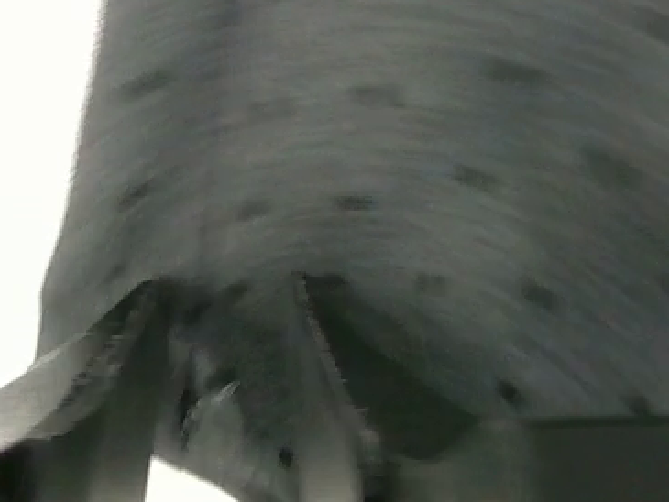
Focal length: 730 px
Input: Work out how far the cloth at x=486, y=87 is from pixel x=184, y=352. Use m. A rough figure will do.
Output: The straight-line distance between the cloth at x=486, y=87 and pixel x=184, y=352 is 0.08 metres.
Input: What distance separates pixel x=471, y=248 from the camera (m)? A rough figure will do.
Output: Pixel x=471, y=248 sits 0.14 metres from the camera.
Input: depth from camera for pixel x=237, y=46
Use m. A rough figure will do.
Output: Pixel x=237, y=46 has a depth from the camera of 0.13 metres.
